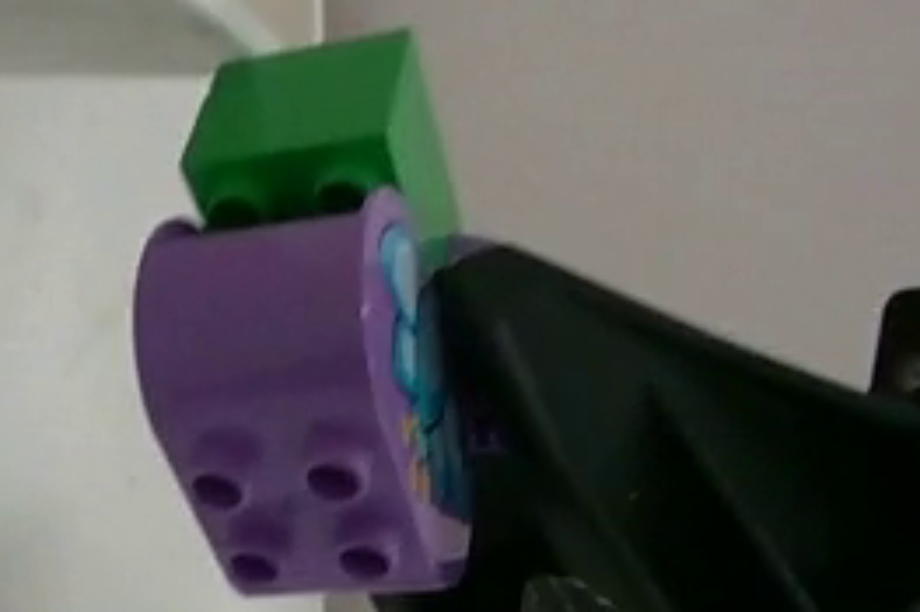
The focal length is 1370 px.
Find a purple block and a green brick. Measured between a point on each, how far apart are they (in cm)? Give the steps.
Purple block: at (288, 337), depth ≈ 17.3 cm
Green brick: at (320, 127), depth ≈ 18.9 cm
Difference across the image ≈ 3.1 cm
Depth difference = 18.9 − 17.3 = 1.6 cm
Distance = √(difference across the image² + depth difference²) = √(3.1² + 1.6²) = 3.5 cm
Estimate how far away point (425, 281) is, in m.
0.195
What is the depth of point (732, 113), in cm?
70.0
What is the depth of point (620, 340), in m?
0.201
